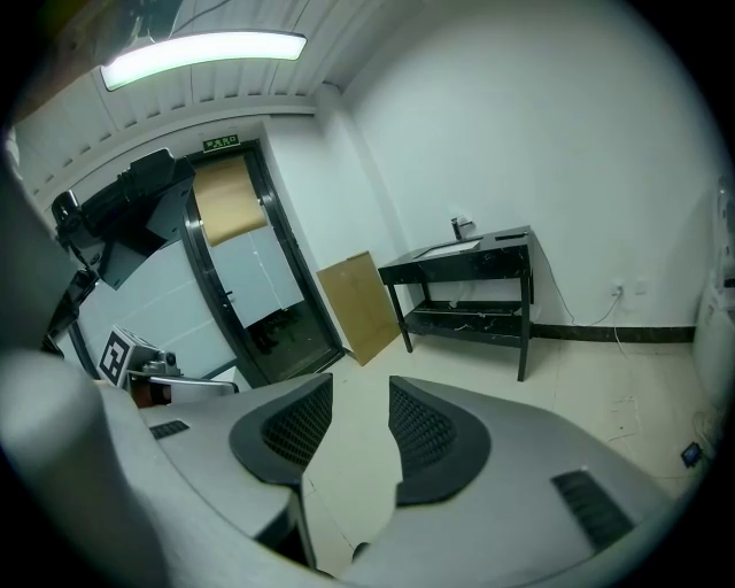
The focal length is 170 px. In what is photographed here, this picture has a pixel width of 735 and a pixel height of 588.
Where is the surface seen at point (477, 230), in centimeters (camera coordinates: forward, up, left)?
(106.5, 44.3, -80.7)

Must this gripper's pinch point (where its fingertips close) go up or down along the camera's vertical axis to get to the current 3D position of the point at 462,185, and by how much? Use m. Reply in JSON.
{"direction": "up", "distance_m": 0.793}

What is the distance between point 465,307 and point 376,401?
3.173ft

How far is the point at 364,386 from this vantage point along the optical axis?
1.321m

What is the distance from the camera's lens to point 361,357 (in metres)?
1.583

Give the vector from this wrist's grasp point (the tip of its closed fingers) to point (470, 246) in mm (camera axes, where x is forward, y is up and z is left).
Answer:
(790, 322, -627)

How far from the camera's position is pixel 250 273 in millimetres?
1411

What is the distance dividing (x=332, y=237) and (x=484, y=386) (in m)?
1.634

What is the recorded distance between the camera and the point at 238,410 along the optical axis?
0.055m

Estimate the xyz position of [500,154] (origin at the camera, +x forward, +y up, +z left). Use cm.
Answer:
(70.7, 82.6, -81.6)

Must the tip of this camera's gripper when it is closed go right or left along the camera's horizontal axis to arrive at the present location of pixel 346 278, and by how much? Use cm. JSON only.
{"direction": "left", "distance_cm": 14.8}

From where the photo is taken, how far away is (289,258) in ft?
5.300

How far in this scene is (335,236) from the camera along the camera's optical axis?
5.025 feet

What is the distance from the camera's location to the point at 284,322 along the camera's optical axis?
1585 millimetres

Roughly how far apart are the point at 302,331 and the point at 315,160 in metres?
1.707

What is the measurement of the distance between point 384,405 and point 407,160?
73.53 inches

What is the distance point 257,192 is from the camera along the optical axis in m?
1.412

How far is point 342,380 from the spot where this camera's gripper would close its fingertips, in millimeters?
1579

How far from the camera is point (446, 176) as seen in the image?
1037 mm

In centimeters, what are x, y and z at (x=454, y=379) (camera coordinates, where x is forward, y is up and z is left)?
(104.6, -60.2, -62.7)

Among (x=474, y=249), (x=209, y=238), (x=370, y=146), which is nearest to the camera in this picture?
(x=474, y=249)

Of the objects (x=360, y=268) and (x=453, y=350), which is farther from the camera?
(x=360, y=268)

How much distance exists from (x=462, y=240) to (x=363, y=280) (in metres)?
0.922

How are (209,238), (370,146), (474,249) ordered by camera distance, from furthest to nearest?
1. (370,146)
2. (209,238)
3. (474,249)

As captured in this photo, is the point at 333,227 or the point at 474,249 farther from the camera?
the point at 333,227

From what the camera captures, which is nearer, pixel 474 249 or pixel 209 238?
pixel 474 249

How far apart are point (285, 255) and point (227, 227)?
598mm
